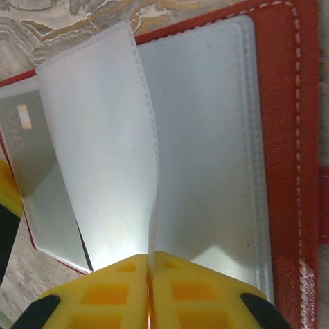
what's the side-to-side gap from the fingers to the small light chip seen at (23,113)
My estimate is 5.9 centimetres to the left.
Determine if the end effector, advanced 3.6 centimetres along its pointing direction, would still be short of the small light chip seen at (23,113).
yes
